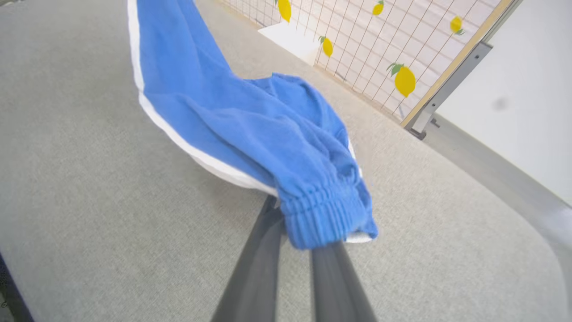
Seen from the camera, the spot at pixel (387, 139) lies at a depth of 13.9 inches.
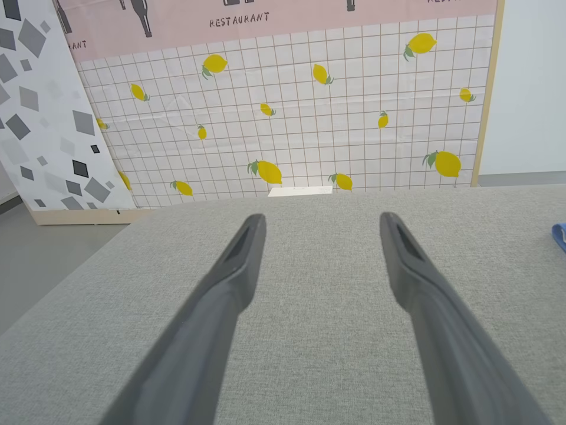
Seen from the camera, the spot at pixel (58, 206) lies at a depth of 54.1 inches.
